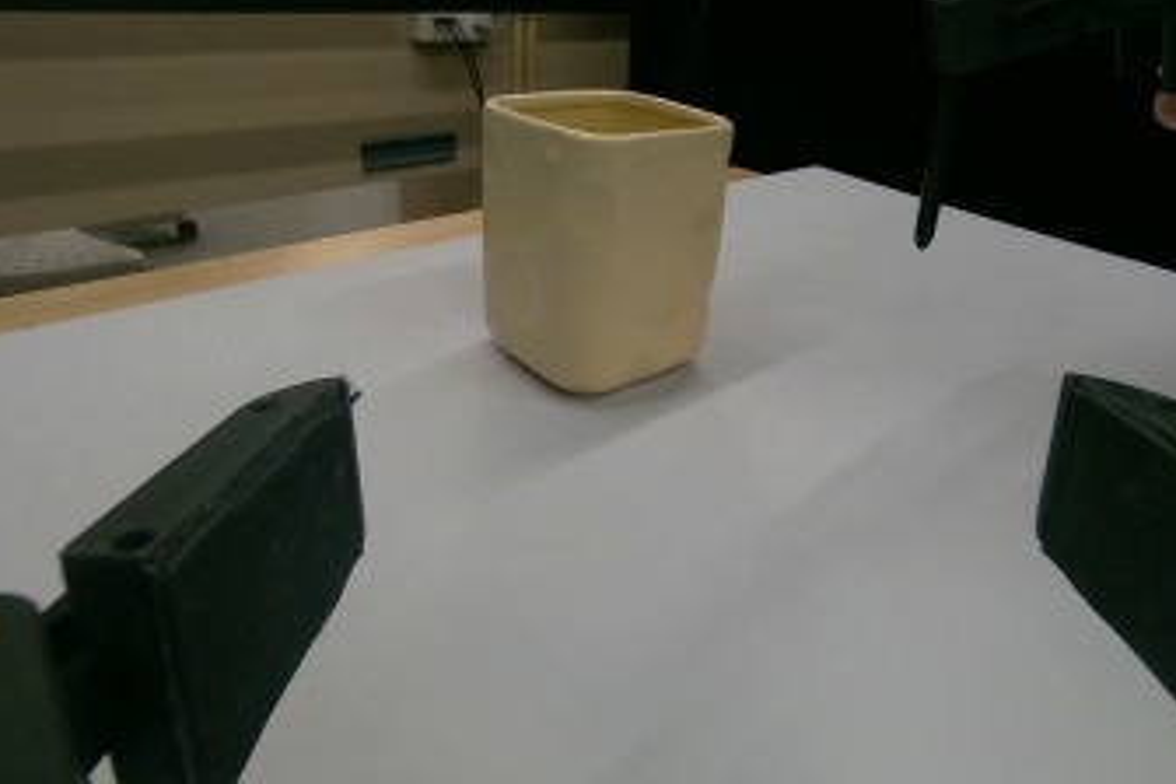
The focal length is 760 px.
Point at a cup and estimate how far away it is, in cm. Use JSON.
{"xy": [603, 236], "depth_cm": 27.6}
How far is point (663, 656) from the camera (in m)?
0.21
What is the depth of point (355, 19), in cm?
136.1
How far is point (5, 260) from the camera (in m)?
1.52
